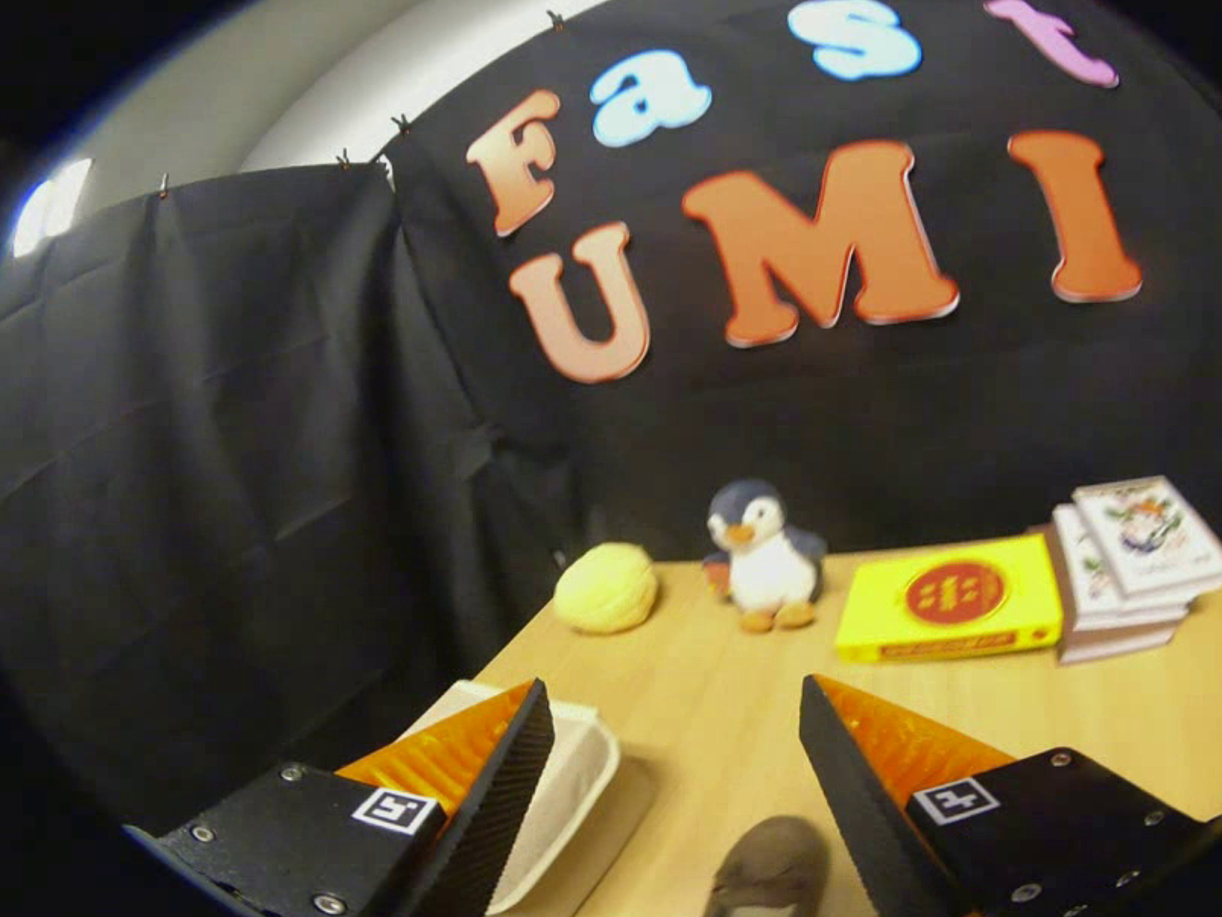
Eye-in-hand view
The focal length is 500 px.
lens-to-yellow ball distance	703 millimetres
depth at the box seen at column 962, row 601	465 millimetres
the plush penguin z distance from camera	617 millimetres
